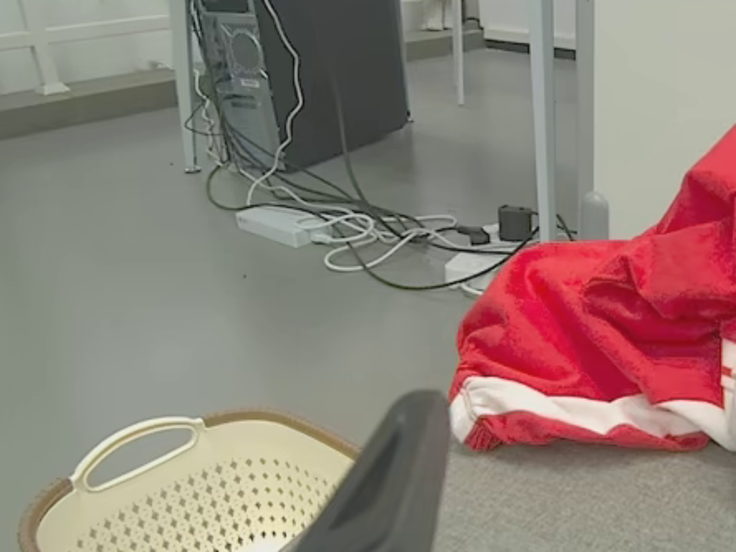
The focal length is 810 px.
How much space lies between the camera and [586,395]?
33.6 centimetres

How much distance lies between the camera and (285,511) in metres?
0.863

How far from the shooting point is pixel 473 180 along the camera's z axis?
6.411 feet

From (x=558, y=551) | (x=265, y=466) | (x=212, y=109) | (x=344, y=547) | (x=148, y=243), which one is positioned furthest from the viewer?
(x=212, y=109)

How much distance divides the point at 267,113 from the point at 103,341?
0.772m

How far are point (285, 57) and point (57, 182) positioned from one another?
721mm

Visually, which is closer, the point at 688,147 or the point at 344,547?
the point at 344,547

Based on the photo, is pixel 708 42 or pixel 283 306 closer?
pixel 708 42

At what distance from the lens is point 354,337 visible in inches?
53.58

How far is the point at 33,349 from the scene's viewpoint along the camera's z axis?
1.536 meters

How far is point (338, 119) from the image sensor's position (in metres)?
2.194

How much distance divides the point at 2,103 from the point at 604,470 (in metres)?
2.734

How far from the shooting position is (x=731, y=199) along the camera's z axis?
0.985ft

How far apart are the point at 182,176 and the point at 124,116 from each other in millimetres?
722

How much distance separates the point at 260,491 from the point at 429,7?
102.51 inches

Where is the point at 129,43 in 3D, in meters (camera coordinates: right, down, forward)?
(-0.696, -0.707, 2.911)

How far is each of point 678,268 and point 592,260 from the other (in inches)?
2.47

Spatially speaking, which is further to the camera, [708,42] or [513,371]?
[708,42]

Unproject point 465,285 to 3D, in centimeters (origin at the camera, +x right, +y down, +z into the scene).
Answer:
(16.7, 1.5, 145.0)

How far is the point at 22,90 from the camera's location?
282.4 centimetres

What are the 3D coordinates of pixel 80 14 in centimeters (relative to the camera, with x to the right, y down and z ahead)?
(-80.3, -75.9, 280.9)

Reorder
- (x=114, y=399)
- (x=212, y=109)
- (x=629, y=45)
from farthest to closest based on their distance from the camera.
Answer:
(x=212, y=109) → (x=114, y=399) → (x=629, y=45)

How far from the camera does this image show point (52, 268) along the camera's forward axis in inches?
72.70
